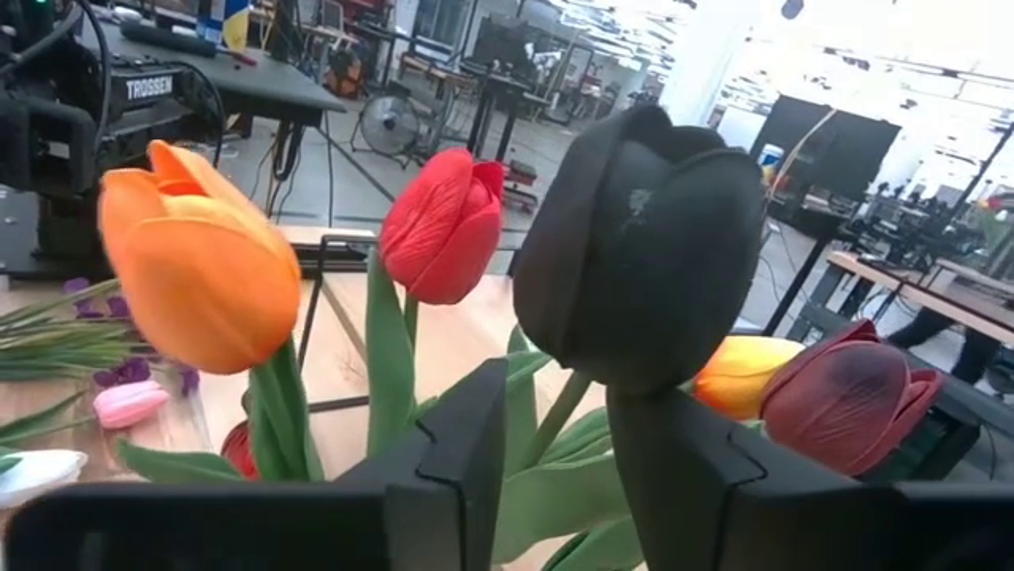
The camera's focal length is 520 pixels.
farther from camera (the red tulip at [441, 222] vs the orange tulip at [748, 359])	The orange tulip
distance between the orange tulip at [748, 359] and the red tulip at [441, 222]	11.8 cm
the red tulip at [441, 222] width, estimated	3.3 cm
